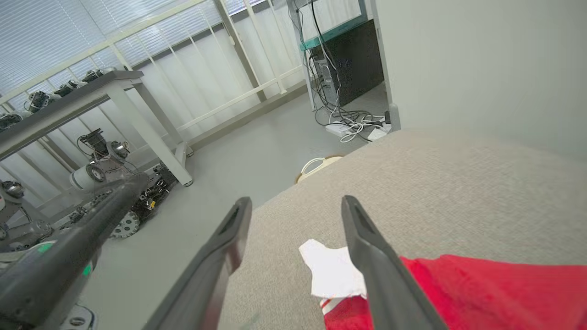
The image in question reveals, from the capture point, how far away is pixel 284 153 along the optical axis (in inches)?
61.16

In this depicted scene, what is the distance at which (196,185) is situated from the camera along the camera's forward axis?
1.74 m

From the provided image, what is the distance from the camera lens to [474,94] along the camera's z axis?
21.83 inches

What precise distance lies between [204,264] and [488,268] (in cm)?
23.1

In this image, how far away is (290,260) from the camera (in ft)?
0.95

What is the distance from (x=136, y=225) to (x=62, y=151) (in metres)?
0.89

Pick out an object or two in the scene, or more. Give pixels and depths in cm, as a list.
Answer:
- garment (482, 293): 16.9 cm

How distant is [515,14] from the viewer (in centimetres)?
40.5

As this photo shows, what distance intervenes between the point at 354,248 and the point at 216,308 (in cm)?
5.1

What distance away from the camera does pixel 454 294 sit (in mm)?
181

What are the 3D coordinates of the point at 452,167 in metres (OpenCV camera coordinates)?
(0.238, 0.006, 0.333)

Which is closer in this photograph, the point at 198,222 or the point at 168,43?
the point at 198,222

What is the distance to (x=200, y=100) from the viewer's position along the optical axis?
2.08 metres

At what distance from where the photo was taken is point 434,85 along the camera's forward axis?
64.6 cm

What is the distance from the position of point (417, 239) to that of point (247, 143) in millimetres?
1821

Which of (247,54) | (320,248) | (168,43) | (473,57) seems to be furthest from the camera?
(247,54)

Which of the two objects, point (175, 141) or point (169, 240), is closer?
point (169, 240)

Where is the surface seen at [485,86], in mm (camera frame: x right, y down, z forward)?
(458, -184, 520)
